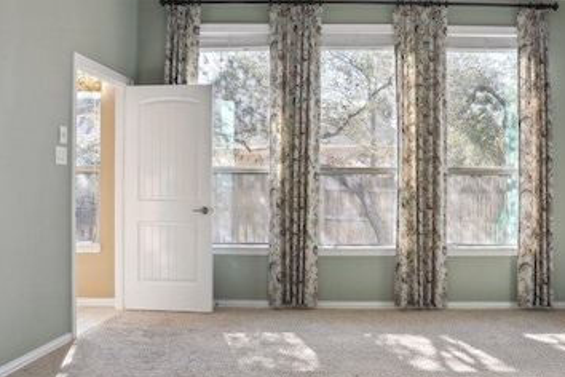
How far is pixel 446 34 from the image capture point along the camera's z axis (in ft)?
13.9

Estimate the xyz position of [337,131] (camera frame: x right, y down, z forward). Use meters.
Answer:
(0.56, -0.55, 4.50)

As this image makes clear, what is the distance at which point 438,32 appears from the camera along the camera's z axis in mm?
4221

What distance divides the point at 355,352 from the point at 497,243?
6.56ft

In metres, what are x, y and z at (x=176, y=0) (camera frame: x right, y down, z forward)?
(-0.96, -1.77, 4.63)

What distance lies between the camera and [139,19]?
15.7ft

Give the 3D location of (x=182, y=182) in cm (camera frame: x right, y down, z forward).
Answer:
(-87, -5, 447)

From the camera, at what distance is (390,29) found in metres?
4.34

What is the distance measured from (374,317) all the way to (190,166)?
214 cm

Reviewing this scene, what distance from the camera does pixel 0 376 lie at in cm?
306

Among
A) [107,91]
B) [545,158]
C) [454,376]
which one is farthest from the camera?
[107,91]

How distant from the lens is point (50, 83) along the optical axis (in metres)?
3.56

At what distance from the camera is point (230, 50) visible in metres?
4.69

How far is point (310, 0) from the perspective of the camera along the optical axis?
14.5 feet

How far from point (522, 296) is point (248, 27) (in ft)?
12.0

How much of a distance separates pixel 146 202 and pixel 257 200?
101 centimetres

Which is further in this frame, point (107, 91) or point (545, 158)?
point (107, 91)

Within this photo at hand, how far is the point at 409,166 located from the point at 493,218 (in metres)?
1.01

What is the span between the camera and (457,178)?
436 centimetres

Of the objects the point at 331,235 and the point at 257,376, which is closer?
the point at 257,376

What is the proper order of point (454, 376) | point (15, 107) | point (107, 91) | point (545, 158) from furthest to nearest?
point (107, 91)
point (545, 158)
point (15, 107)
point (454, 376)

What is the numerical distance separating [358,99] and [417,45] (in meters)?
0.75
